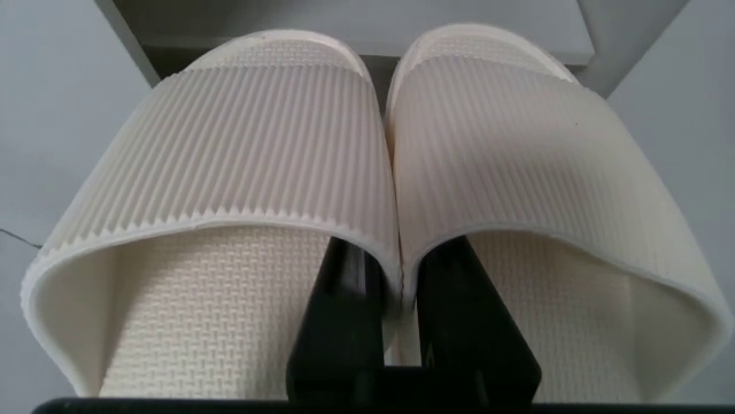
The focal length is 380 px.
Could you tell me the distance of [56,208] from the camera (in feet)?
1.048

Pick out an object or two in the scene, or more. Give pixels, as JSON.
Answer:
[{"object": "slippers", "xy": [379, 173]}]

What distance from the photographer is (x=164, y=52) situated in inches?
9.84

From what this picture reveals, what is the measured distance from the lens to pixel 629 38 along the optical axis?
19.3 centimetres
